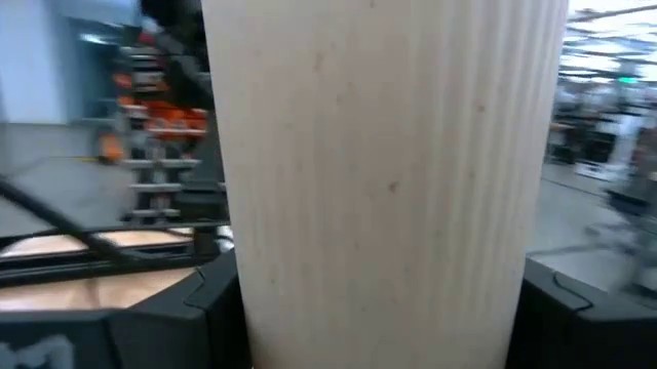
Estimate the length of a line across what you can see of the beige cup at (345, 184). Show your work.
Real span: about 5.7 cm
Opposite edges: (227, 184), (539, 184)
Apparent span = 539 - 227 = 312 px
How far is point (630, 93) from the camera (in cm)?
412.7
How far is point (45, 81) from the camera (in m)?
4.09
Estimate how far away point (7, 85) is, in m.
4.00
